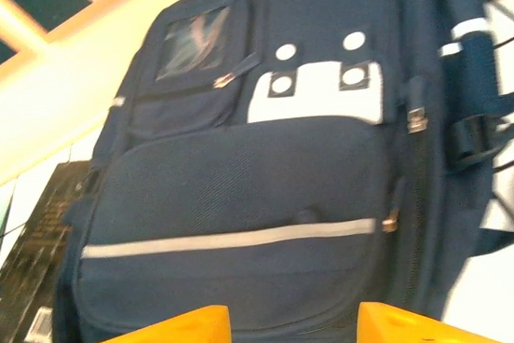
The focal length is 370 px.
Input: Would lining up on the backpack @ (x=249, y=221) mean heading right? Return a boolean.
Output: False
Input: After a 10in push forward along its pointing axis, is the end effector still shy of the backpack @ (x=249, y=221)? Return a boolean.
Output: False
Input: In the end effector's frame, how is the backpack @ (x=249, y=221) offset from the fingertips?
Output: 1.1in to the left, then 2.2in down, then 5.5in forward
